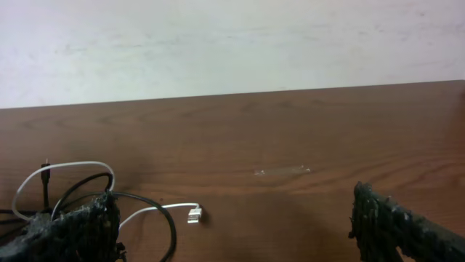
Input: Is the small plug seen at (194, 217) inside 10 cm of the manipulator's finger tips? Write 1 for yes and 0 for no.
Output: 0
